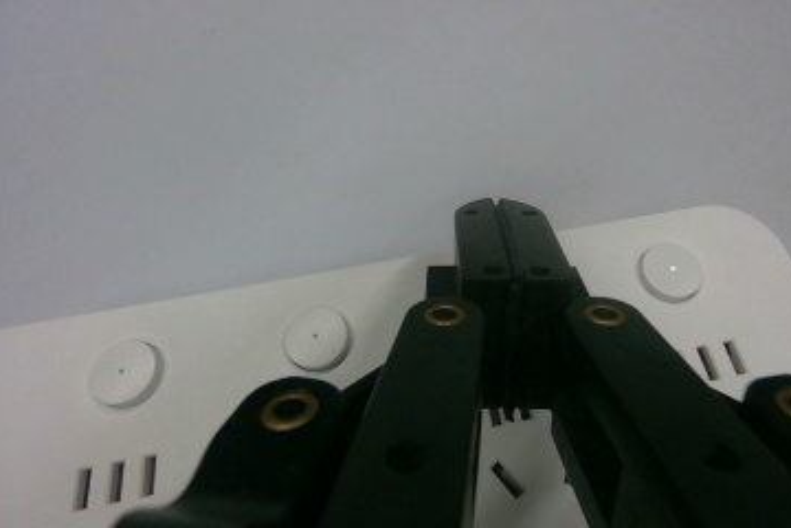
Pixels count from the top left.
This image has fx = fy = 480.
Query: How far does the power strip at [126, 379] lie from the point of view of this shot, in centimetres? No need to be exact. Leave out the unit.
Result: 10
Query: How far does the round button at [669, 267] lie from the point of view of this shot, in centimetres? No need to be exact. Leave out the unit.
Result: 11
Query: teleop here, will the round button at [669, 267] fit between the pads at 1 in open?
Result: yes
